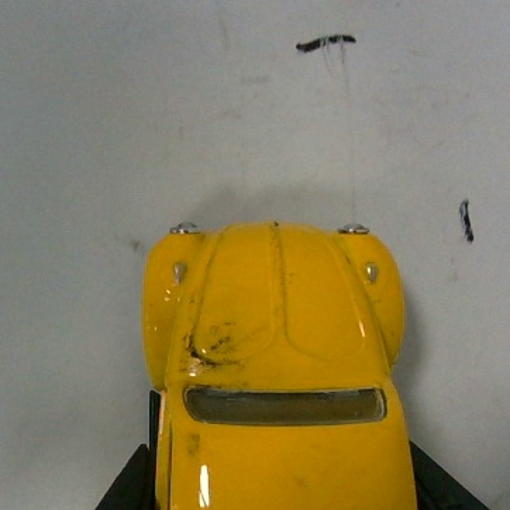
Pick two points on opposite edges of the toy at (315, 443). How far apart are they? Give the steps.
Physical size: about 3.7 cm
Opposite edges: (155, 448), (407, 441)
Apparent size = sqrt((407 - 155)^2 + (448 - 441)^2) = 252 px
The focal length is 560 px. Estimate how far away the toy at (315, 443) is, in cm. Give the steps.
Distance from the camera = focal length * physical size / apparent size = 560 * 3.7 / 252 = 8.2 cm
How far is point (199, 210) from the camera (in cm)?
12.6
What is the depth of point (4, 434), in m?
0.114
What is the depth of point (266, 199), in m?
0.127
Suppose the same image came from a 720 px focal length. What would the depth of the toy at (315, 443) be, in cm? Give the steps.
Distance from the camera = focal length * physical size / apparent size = 720 * 3.7 / 252 = 10.6 cm
